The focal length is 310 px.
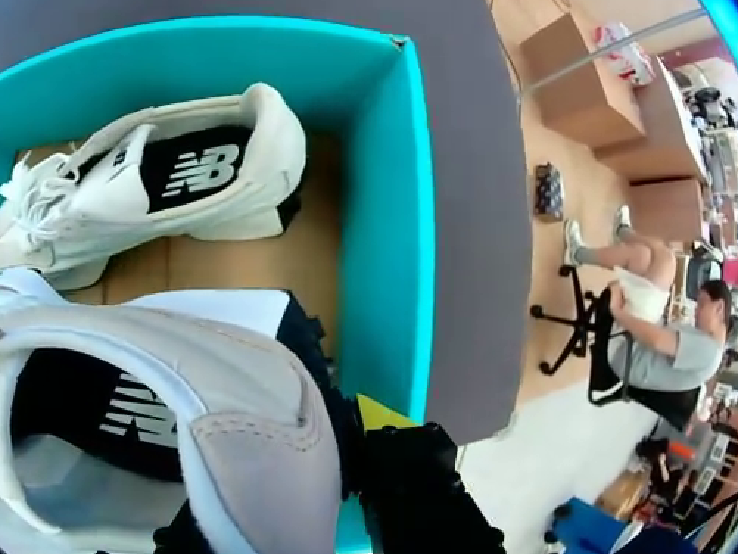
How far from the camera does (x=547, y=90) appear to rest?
1302 mm

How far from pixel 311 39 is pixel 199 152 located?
0.111 metres

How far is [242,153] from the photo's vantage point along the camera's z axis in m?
0.186

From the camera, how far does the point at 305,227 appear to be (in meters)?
0.251

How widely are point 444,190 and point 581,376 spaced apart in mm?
1968

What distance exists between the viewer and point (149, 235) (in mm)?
140

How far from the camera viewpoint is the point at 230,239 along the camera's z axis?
22.6 centimetres

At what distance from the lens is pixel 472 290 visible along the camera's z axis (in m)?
0.316

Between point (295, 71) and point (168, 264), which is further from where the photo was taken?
point (168, 264)

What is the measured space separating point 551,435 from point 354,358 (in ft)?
6.552

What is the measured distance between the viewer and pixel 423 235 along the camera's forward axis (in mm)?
136

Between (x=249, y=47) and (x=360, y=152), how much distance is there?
10.9cm

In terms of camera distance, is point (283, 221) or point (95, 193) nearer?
point (95, 193)

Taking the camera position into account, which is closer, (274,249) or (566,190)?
(274,249)

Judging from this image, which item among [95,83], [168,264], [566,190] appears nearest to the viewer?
[95,83]

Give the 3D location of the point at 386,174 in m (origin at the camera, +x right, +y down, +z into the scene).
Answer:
(0.011, -0.057, 0.168)

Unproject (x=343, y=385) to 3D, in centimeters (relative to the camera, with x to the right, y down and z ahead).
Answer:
(-1.9, 9.0, 24.9)

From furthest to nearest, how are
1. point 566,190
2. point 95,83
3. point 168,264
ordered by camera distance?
point 566,190, point 168,264, point 95,83

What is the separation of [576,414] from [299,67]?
2.337 meters

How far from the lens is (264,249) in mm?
240

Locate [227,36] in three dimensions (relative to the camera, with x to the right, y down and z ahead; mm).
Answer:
(-67, -123, 110)

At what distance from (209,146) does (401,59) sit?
13.8cm

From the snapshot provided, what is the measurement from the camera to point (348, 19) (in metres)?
0.258
